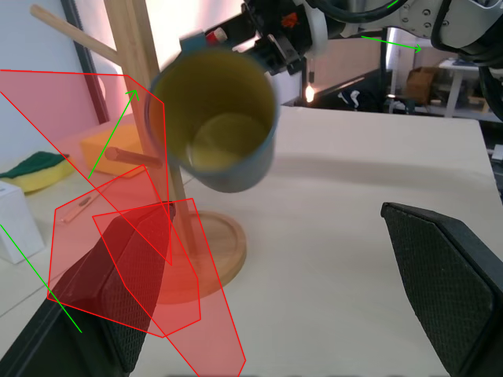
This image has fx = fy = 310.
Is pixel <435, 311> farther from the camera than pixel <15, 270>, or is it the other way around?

pixel <15, 270>

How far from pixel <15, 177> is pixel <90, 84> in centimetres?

69.3

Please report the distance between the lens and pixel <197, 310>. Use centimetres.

25.9

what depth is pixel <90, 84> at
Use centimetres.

102.2

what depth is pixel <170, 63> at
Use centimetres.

20.7

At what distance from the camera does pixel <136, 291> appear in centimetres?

7.1

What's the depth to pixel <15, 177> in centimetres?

44.6

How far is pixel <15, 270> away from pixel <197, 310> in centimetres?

20.8

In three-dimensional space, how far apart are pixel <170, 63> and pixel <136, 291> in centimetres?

17.7

